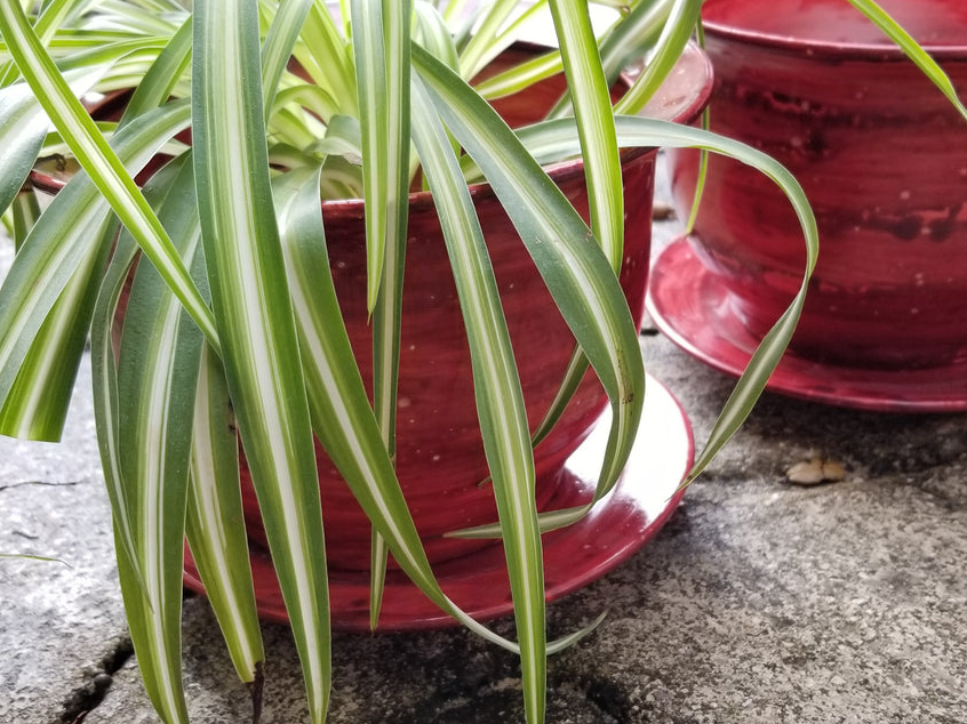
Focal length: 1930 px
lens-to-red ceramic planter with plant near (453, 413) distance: 62.1 cm
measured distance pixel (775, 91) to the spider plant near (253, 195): 27.3 cm
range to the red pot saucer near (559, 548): 66.7 cm
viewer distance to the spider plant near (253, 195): 53.0 cm
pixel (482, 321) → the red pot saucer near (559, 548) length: 14.5 cm
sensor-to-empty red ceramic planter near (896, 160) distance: 72.8 cm
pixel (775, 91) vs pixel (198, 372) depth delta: 19.0 cm
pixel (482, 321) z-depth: 55.3 cm
